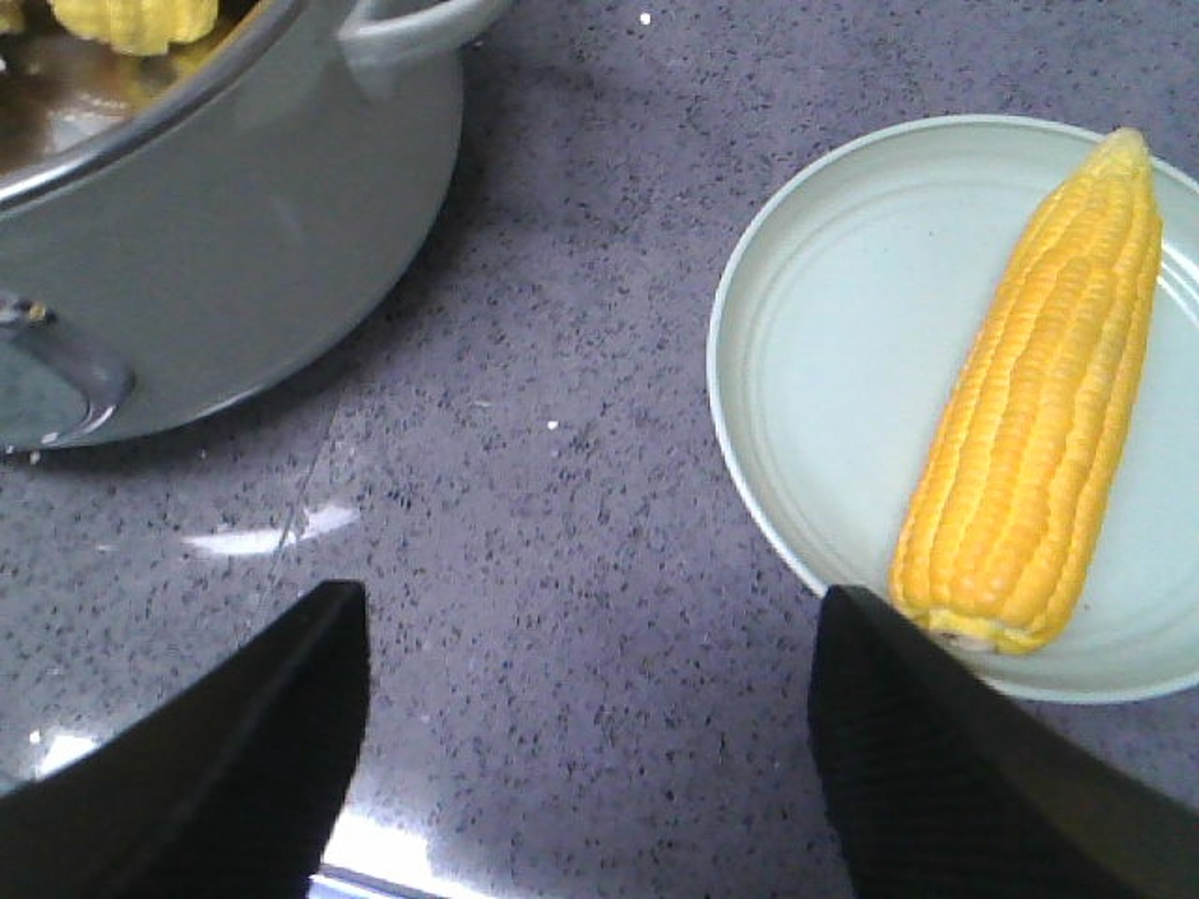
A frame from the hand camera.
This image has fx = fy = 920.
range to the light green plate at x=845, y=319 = 0.32 meters
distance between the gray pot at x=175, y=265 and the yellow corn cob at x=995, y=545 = 0.22 meters
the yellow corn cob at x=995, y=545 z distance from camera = 0.25 meters
